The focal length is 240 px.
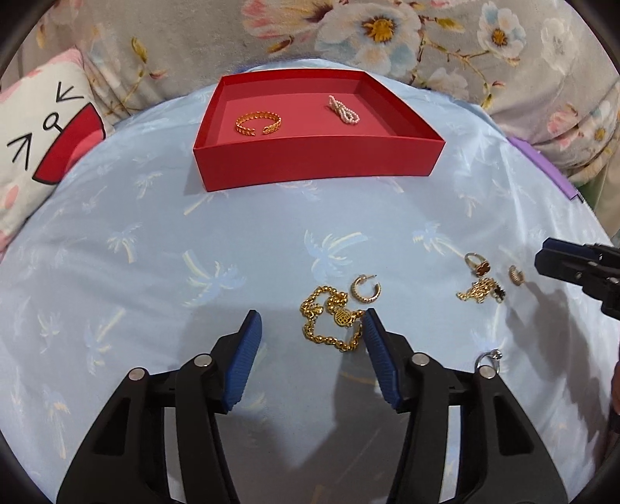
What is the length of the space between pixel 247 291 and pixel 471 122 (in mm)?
506

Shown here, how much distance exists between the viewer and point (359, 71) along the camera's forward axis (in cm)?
31.9

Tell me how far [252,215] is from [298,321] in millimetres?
94

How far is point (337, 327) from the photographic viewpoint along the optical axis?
4.99 inches

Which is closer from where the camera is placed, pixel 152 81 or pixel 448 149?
pixel 448 149

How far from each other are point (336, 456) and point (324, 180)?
21.1 centimetres

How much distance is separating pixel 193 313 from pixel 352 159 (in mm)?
180

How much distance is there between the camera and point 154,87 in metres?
0.332

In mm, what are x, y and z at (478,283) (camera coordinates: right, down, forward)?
(127, 24, 146)

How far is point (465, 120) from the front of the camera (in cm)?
34.4

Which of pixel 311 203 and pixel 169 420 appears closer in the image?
pixel 169 420

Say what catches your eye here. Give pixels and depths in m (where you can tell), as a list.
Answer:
- pearl string (343, 110)
- red tray (310, 163): 0.201 m
- gold bangle (258, 123)
- gold hoop earring (365, 289)
- gold chain bracelet (329, 321)
- small silver ring (490, 356)

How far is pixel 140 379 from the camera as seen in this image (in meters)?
0.057

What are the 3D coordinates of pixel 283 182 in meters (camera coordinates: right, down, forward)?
(-0.024, -0.063, 0.211)

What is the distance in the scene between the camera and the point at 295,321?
0.128 metres

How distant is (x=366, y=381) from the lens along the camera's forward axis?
10.7cm

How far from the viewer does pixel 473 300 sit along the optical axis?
0.451ft

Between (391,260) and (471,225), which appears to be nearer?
(391,260)
